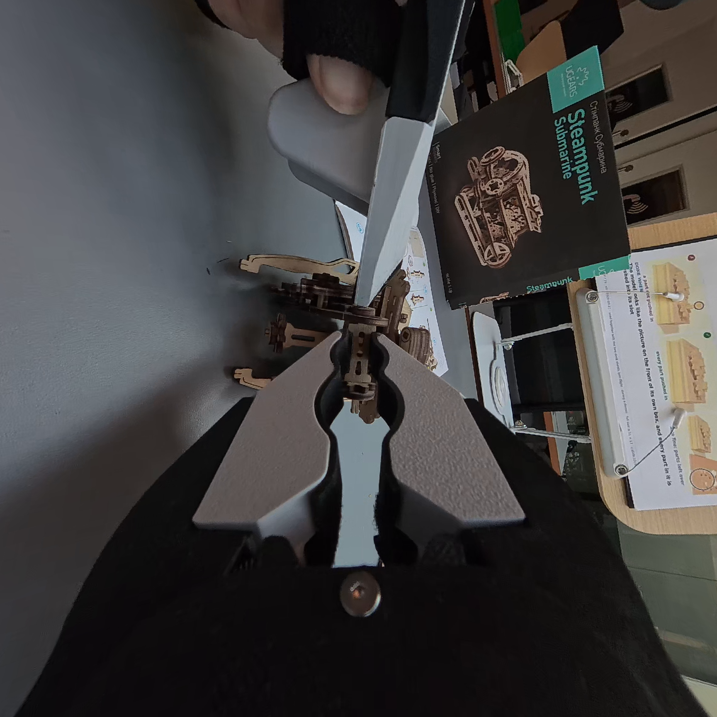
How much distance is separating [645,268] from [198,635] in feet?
1.61

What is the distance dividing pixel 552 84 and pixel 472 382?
312 millimetres

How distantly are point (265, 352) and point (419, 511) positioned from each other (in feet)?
0.38

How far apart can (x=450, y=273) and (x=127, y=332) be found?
0.34 m

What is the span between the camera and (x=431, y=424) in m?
0.09

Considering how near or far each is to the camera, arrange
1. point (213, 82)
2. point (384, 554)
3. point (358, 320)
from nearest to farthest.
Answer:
1. point (358, 320)
2. point (213, 82)
3. point (384, 554)

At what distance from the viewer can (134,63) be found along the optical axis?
0.13m

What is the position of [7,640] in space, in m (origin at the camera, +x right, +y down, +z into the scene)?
(-0.086, 0.070, 0.083)

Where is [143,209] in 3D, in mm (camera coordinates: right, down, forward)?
(-79, -55, 126)

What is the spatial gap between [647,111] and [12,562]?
5351 mm

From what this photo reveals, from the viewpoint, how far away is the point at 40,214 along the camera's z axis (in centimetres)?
10.2

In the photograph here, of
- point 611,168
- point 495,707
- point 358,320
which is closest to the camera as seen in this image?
point 495,707

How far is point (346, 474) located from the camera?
0.651 ft

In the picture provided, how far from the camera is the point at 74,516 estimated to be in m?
0.10

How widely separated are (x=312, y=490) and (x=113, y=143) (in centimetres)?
13.9

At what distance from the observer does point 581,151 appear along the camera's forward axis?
302 mm

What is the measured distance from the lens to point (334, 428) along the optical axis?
7.64 inches

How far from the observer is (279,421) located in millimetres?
88

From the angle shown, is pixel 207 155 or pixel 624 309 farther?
pixel 624 309

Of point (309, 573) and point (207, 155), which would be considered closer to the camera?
point (309, 573)

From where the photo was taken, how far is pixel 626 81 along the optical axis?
3595mm

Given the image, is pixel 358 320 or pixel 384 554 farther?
pixel 384 554

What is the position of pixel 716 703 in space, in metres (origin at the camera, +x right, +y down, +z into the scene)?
(3.312, 3.202, 2.972)
